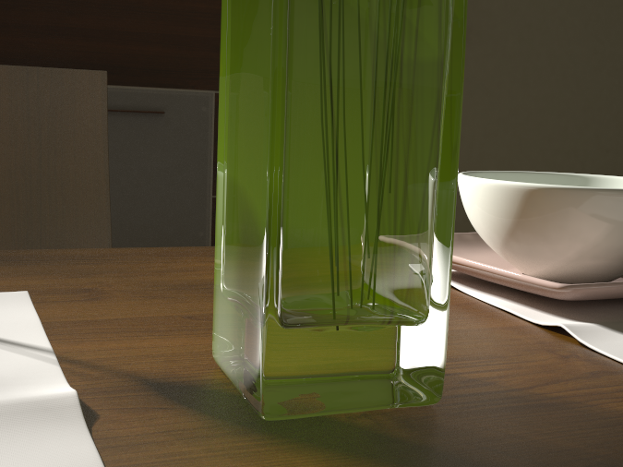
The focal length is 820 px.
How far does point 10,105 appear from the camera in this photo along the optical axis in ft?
4.24

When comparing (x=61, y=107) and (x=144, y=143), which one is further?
(x=144, y=143)

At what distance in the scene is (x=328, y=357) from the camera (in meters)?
0.44

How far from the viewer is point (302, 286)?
0.43 metres

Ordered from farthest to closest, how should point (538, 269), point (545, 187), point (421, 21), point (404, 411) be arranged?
point (538, 269) > point (545, 187) > point (404, 411) > point (421, 21)

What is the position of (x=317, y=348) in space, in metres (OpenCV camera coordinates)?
(0.00, 0.06, 0.44)

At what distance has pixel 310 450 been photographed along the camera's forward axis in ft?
1.32

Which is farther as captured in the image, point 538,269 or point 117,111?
point 117,111

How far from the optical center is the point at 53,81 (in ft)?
4.31

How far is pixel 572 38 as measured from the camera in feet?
12.3

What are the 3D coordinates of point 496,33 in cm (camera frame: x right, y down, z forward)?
(81, -88, 359)

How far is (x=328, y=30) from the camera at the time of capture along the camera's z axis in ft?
1.36

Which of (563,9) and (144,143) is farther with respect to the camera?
(563,9)

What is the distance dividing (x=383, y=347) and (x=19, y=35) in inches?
108

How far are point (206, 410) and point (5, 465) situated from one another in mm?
117

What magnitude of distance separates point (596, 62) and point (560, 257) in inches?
131

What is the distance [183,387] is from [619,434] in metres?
0.25

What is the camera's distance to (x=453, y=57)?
44 cm

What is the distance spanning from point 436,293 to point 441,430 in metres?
0.07

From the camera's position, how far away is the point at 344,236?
1.42 feet

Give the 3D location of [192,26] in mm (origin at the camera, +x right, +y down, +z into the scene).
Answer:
(-449, -783, 3080)

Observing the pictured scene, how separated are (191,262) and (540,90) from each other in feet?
10.2

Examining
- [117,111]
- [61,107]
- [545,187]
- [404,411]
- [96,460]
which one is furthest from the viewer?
[117,111]
